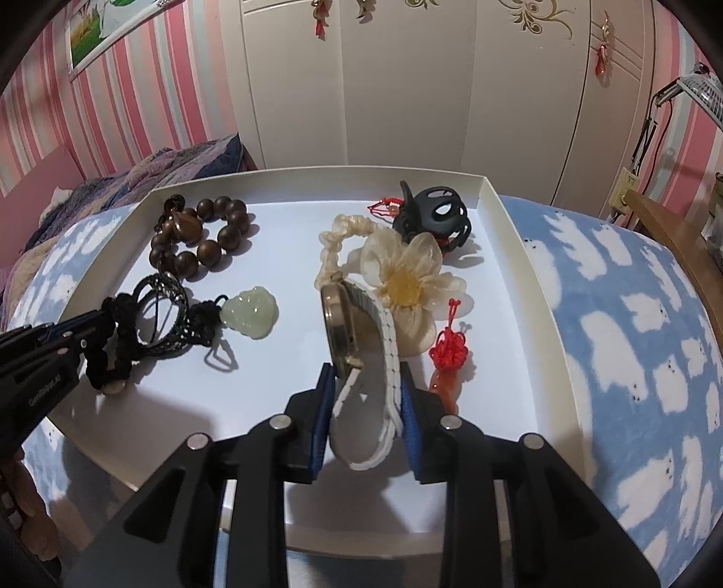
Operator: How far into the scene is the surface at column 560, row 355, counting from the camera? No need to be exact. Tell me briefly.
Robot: Looking through the camera, the surface at column 560, row 355 is about 10 cm away.
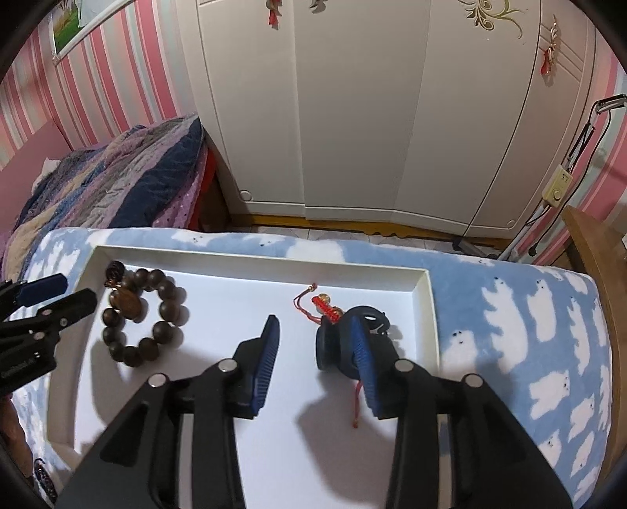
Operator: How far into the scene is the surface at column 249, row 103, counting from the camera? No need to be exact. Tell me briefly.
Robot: Looking through the camera, the surface at column 249, row 103 is about 70 cm away.
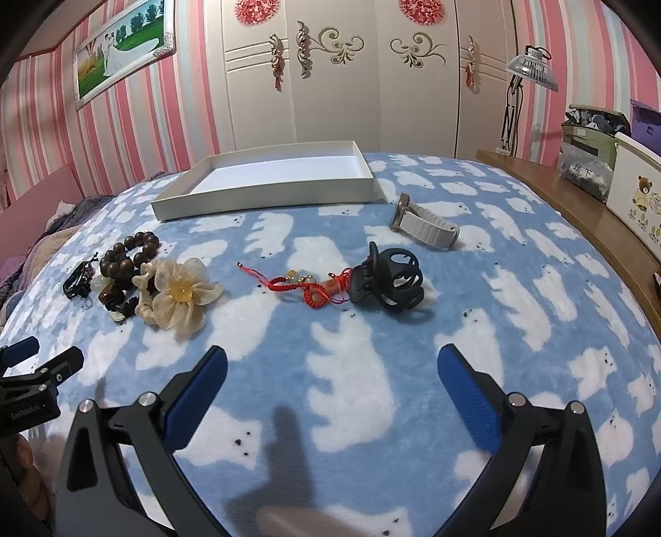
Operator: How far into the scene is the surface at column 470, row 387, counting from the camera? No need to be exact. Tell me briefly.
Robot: Looking through the camera, the surface at column 470, row 387 is about 7 cm away.
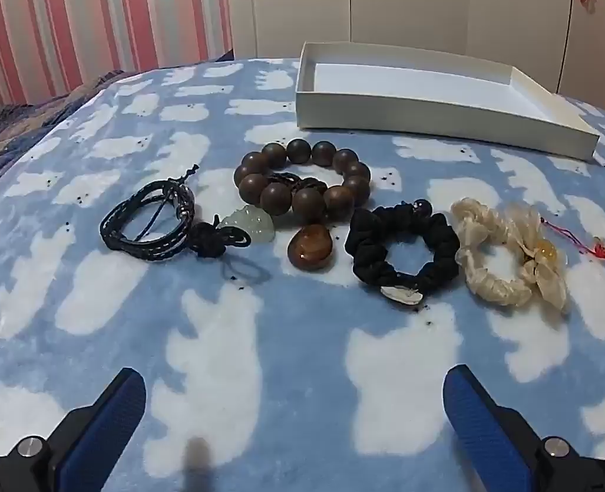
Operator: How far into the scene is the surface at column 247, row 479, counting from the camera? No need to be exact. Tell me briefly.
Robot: Looking through the camera, the surface at column 247, row 479 is about 11 cm away.
